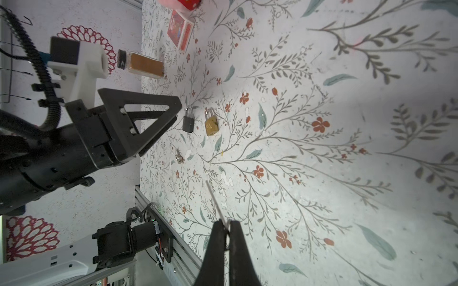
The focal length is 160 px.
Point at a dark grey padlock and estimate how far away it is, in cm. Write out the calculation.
Position in the image: (188, 120)
Endpoints: (187, 132), (190, 106)
Size in pixels = √((190 − 187)² + (132 − 106)²) = 26 px
Real size ≈ 5.2 cm
Depth = focal length × real size / size in pixels = 160 × 5.2 / 26 = 32.0 cm
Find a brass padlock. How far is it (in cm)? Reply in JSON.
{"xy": [212, 128], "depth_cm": 26.7}
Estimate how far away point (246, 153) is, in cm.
22.1
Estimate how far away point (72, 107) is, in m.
0.15
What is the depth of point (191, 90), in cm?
33.7
